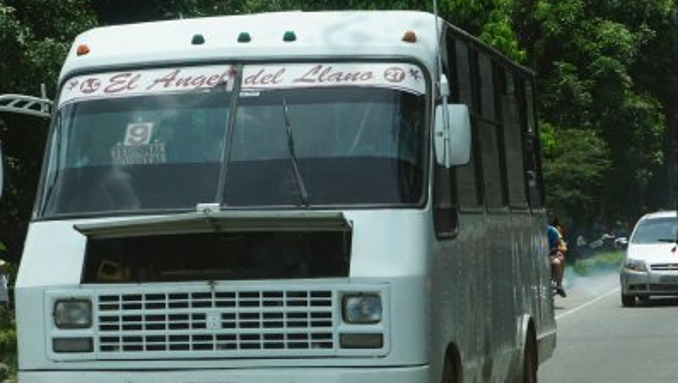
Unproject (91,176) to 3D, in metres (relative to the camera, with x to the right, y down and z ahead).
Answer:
(-1.43, -0.08, 10.43)

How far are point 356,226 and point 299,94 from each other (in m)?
0.96

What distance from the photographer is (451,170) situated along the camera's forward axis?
35.6 ft

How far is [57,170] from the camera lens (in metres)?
10.5

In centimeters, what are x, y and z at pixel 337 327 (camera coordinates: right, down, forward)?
(-1, 72, 956)

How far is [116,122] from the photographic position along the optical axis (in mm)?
10495

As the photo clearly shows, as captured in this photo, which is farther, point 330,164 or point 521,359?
point 521,359

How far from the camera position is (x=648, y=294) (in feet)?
112

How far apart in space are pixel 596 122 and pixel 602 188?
4.93m

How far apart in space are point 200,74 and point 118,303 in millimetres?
1509

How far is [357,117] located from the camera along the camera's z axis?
10260 mm

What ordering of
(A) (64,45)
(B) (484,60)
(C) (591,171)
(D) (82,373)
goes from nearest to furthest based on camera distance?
1. (D) (82,373)
2. (B) (484,60)
3. (A) (64,45)
4. (C) (591,171)

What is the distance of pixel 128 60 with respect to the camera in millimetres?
10677

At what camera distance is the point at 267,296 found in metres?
9.69

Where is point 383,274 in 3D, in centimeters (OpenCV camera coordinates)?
(23, 44, 959)

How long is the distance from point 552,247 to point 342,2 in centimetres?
629

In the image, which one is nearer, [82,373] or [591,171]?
[82,373]

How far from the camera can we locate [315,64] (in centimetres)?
1047

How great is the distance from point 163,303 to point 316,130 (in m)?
1.34

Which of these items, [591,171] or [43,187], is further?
[591,171]

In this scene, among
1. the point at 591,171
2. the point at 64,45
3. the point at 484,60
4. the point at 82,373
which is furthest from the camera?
the point at 591,171

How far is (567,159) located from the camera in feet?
166

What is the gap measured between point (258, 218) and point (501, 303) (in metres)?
3.65
